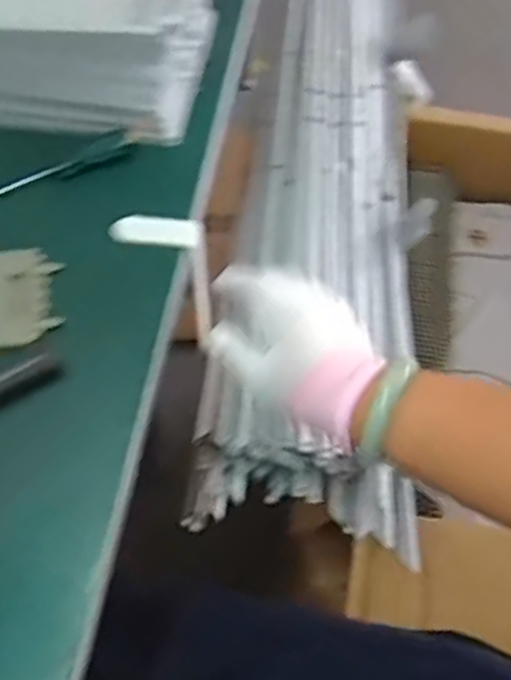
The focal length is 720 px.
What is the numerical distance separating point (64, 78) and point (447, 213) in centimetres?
57.9

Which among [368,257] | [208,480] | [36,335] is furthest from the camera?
[368,257]

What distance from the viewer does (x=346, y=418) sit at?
0.450m

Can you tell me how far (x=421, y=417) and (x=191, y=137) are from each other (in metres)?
0.335

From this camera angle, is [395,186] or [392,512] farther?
[395,186]

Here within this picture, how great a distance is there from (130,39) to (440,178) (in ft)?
1.794

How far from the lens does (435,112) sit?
1056mm

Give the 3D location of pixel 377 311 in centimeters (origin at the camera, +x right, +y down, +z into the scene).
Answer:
(11.8, -2.7, 68.5)

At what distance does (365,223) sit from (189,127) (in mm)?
204

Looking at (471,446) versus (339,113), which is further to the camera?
(339,113)

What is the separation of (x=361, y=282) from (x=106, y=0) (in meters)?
0.331

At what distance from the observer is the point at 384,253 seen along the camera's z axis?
2.380ft

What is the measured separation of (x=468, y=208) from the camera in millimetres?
991

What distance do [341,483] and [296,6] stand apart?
0.635 m

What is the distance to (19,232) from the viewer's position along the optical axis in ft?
1.896

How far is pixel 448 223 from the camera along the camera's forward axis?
0.986 metres

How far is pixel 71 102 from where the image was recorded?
602mm

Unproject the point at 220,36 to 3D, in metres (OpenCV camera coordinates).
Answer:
(-0.033, -0.292, 0.692)

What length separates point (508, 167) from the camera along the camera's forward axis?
3.226ft

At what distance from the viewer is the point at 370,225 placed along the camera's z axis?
2.393 ft

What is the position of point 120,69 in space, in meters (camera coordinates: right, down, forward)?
(-0.106, -0.214, 0.576)

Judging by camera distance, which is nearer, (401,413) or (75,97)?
(401,413)

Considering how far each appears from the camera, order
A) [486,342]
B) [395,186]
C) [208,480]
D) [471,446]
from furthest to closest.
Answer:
1. [486,342]
2. [395,186]
3. [208,480]
4. [471,446]
